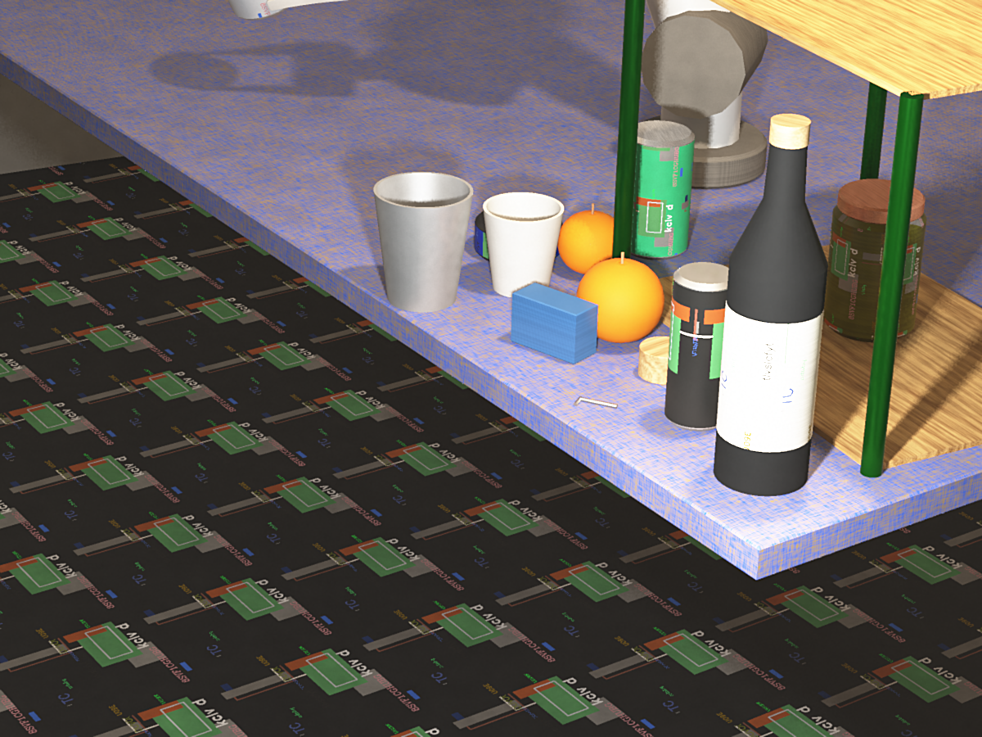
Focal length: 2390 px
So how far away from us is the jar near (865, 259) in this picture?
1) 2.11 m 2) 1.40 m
1
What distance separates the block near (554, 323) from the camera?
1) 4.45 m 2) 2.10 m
2
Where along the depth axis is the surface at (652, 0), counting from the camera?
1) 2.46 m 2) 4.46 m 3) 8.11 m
1
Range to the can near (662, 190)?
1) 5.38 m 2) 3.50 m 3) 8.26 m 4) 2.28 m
4
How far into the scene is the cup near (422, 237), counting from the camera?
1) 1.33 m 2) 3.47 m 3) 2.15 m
3
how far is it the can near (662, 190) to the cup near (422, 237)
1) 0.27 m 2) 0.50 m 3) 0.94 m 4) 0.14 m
1
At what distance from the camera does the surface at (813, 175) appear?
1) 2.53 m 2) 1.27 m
1
